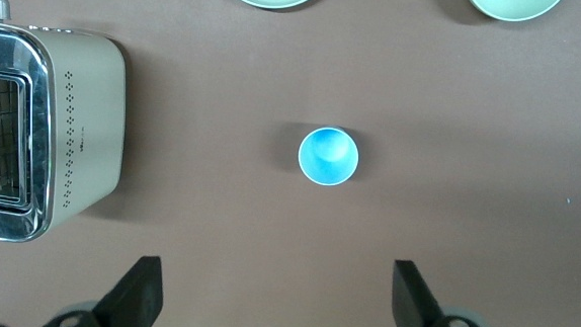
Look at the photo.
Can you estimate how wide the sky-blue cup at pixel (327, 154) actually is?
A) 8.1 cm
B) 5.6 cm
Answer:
A
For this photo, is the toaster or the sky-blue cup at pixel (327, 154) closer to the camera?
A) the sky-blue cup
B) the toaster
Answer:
B
